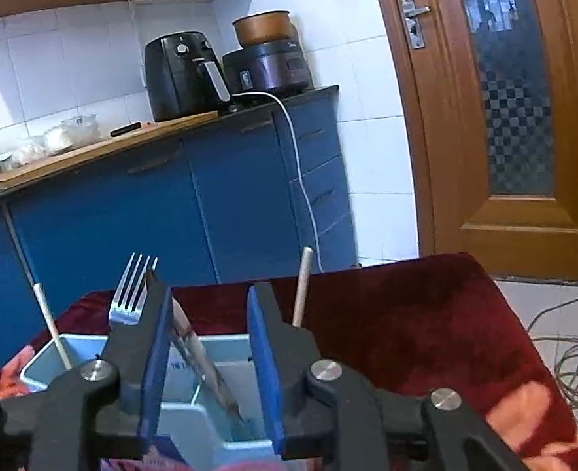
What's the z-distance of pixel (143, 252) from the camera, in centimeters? Close to 89.6 cm.
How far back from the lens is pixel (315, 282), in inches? Around 20.5 in.
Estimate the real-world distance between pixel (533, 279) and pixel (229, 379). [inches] Straight line: 56.4 in.
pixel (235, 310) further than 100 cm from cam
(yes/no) No.
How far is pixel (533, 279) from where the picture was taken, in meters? Maybe 1.311 m.
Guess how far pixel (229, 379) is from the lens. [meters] Its depth is about 0.260 m.
